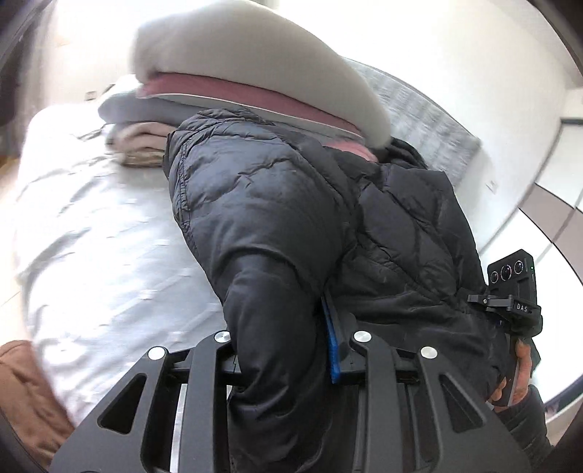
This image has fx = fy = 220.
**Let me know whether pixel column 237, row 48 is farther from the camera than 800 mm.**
nope

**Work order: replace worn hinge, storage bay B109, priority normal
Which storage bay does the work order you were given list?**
Bay B109

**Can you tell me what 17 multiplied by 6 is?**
102

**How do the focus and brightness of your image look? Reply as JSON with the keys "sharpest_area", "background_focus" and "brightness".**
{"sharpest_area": "dark fabric in the foreground", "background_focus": "slightly soft", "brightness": "bright, with very pale areas in the background"}

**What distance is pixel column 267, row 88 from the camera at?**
487 mm

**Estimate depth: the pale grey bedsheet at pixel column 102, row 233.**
285 mm

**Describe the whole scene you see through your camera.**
A dark, shiny piece of fabric hangs in front of the camera, held up by the gripper and covering much of the view. Behind it is a bed with a patterned pale grey sheet and a stack of pillows and folded bedding at its far end. On the right, a hand holds a black device with two round lenses on its front.

